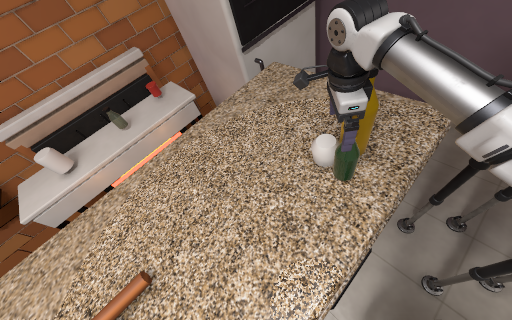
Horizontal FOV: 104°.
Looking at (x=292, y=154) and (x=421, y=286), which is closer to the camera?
(x=292, y=154)

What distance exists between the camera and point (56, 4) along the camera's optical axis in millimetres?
1227

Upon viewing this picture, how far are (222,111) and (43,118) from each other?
1.333 m

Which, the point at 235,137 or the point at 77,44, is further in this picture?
the point at 77,44

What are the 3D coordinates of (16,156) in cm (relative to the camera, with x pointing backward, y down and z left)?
(-142.5, -2.5, 168.8)

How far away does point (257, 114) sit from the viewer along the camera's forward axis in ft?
2.970

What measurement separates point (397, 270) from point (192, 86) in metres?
2.239

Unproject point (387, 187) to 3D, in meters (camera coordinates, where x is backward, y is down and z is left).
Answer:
(-0.584, 0.079, -0.380)

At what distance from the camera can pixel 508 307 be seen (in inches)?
40.58

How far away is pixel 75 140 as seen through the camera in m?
1.481

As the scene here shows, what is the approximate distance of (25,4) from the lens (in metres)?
1.157

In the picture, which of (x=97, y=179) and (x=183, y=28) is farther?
(x=183, y=28)

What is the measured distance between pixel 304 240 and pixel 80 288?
70.0cm

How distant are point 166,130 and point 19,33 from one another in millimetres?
946

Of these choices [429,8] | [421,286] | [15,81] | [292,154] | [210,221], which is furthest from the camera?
[429,8]

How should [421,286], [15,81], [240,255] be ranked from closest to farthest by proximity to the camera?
[240,255] < [421,286] < [15,81]

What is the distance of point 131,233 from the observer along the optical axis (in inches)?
27.41

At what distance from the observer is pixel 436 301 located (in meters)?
1.105

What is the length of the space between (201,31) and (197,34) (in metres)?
0.087

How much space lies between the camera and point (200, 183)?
2.470 ft

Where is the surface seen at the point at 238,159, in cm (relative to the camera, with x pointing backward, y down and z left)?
(-77.8, -0.2, 6.7)

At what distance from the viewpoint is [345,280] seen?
53.7cm

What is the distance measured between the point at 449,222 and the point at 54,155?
2469 millimetres
